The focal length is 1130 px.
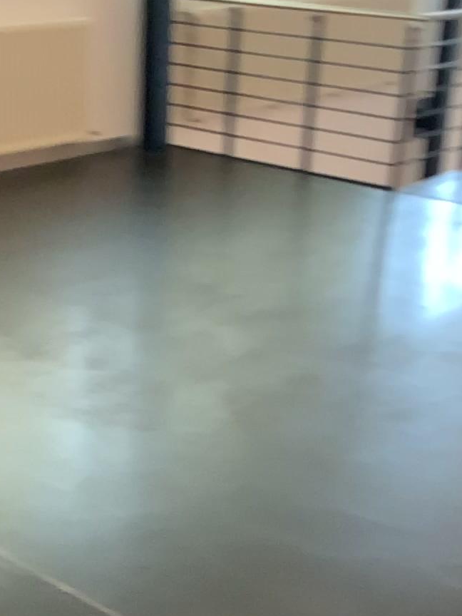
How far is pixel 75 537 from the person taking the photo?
9.71 ft

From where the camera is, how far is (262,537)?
3.03m

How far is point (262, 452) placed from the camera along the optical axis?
3.52 m

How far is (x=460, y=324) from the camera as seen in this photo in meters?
4.75

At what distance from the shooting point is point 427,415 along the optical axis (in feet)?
12.7

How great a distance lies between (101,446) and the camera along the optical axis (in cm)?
349

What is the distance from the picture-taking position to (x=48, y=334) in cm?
438

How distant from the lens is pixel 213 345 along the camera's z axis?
439cm
